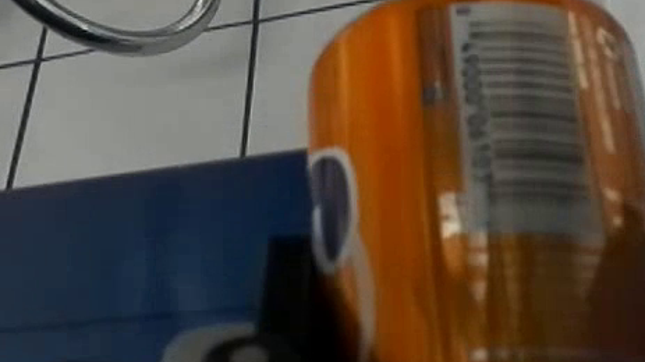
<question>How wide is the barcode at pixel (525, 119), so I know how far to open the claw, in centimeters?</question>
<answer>1.7 centimeters</answer>
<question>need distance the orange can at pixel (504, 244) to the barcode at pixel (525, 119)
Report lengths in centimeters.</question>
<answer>2.0 centimeters</answer>
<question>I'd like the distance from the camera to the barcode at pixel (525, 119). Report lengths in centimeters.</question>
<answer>14.4 centimeters</answer>
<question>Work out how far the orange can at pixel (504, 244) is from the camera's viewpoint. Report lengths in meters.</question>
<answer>0.136 meters</answer>
